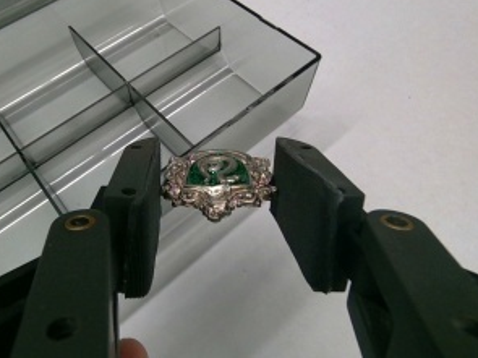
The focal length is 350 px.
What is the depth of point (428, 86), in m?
0.189
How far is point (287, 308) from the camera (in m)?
0.137
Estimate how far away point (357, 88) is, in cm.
19.1
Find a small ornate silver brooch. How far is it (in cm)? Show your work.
Location: (217, 180)
Edge pixels: (162, 186), (274, 186)
Size in pixels = 274 - 162 = 112 px
Physical size: about 3.1 cm
Distance from the camera = focal length * physical size / size in pixels = 350 * 3.1 / 112 = 9.7 cm
